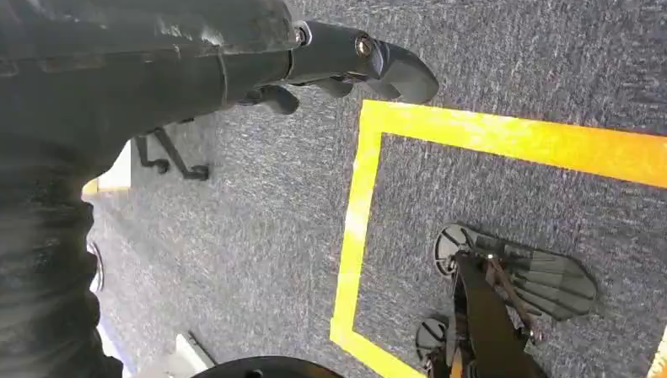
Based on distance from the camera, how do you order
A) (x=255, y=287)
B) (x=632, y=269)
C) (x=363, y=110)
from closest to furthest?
(x=632, y=269)
(x=363, y=110)
(x=255, y=287)

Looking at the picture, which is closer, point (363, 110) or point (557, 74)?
point (557, 74)

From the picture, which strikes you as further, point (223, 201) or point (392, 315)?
point (223, 201)

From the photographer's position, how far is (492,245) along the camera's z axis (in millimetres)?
512

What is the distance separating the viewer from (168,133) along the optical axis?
1.11m

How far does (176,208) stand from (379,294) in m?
0.74

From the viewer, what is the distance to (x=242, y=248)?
92.7 centimetres

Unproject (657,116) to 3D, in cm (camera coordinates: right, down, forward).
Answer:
(36.5, -8.2, 39.5)

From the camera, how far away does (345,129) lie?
0.68 m

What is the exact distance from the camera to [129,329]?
1.50 m

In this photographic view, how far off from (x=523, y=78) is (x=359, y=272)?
429 millimetres

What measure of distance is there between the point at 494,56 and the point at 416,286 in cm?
38.2

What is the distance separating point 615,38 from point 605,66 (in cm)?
3.1

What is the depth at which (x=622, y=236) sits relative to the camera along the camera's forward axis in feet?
1.39

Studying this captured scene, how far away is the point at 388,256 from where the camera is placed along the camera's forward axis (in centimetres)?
64.8

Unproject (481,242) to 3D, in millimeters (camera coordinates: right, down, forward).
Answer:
(216, 79, 523)

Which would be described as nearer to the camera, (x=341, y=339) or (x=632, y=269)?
(x=632, y=269)

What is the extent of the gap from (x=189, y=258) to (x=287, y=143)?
0.56 m

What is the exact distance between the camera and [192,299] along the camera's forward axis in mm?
1124

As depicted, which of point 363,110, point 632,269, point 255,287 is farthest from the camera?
point 255,287

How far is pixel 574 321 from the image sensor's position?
46.5 centimetres

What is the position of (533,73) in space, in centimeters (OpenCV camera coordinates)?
(26.4, -15.2, 46.9)
